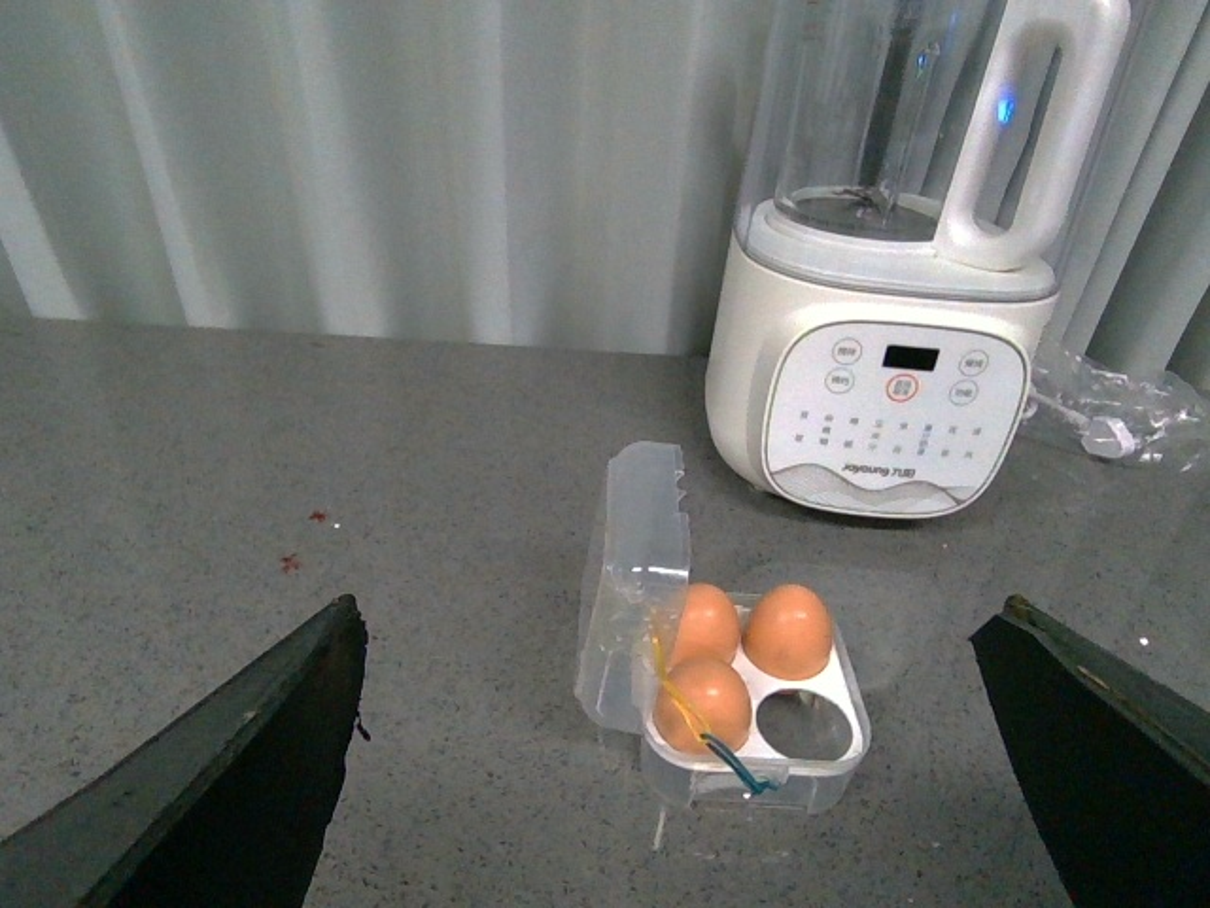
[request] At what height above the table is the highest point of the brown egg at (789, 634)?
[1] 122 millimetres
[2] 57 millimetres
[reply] 2
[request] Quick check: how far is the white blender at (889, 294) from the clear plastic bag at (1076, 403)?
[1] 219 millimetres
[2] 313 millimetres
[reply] 2
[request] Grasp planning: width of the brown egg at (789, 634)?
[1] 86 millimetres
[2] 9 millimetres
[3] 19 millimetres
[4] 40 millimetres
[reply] 4
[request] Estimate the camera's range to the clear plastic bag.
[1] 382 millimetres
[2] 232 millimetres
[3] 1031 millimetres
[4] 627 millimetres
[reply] 4
